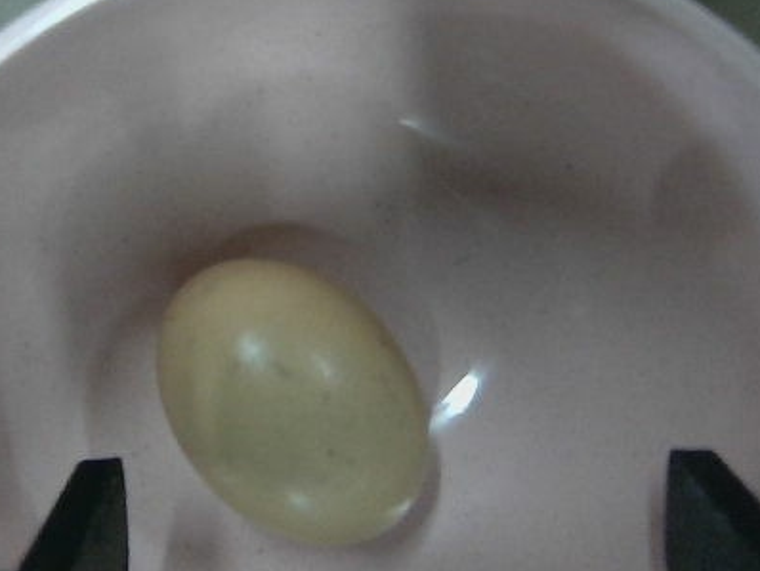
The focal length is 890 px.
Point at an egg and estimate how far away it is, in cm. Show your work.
Position in the image: (287, 386)
Edges: (197, 274), (387, 527)
Span in the image = √((387 - 197)² + (527 - 274)²) = 316 px
True span ≈ 5.7 cm
Depth = focal length · true span / span in the image = 890 · 5.7 / 316 = 16.1 cm
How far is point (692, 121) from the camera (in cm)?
12.4
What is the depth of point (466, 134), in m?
0.170
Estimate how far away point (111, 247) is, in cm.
17.0
